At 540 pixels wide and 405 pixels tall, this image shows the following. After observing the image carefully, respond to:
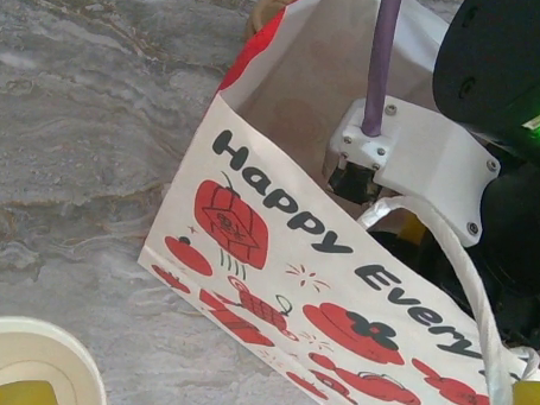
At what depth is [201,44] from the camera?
0.50 metres

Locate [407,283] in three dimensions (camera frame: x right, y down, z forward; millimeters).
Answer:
(53, 31, 178)

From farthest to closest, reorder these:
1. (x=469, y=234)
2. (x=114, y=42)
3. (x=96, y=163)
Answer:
(x=114, y=42)
(x=96, y=163)
(x=469, y=234)

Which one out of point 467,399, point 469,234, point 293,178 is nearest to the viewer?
point 293,178

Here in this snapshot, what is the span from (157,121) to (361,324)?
30.1 cm

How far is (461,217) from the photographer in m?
0.20

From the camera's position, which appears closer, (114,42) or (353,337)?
(353,337)

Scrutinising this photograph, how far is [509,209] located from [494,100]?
0.260 ft

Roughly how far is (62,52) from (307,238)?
0.36 m

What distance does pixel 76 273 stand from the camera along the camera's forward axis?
0.38 metres

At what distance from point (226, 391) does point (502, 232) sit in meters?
0.28

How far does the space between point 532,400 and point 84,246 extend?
0.36 meters

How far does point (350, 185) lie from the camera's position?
0.21 metres

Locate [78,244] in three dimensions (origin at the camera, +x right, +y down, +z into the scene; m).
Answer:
(-0.158, 0.035, 0.384)

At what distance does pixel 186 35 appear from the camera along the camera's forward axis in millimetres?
496

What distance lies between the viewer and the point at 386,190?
0.20 meters

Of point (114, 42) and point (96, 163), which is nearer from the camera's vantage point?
point (96, 163)

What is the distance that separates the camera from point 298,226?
0.19m

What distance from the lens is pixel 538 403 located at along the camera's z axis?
0.08 meters

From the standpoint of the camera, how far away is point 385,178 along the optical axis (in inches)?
7.70

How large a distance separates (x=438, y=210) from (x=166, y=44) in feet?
1.24

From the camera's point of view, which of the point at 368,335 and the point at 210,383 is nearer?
the point at 368,335

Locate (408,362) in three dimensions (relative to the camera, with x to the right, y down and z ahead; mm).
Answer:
(71, 82, 231)
